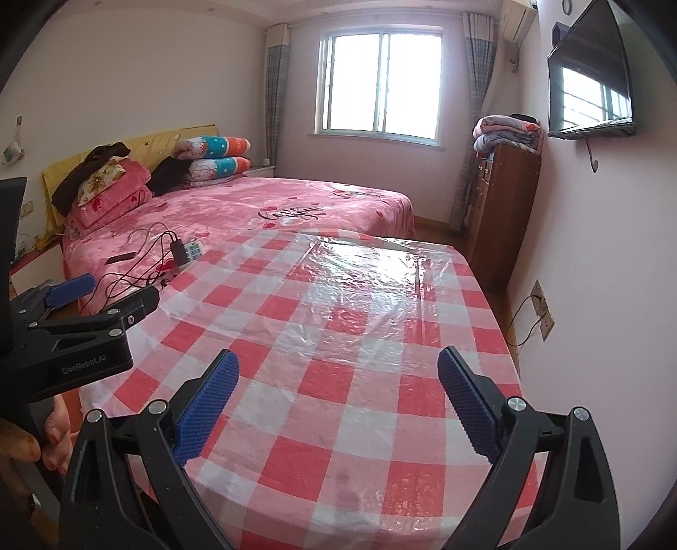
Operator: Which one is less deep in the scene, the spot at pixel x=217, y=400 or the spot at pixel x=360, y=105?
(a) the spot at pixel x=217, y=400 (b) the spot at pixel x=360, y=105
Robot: a
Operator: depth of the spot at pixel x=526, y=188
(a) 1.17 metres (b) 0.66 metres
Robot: a
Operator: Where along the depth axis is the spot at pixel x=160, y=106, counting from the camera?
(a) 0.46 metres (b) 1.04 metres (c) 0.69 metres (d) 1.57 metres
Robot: d
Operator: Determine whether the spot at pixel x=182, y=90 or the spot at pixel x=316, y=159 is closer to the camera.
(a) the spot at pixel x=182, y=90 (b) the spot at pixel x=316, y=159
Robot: a
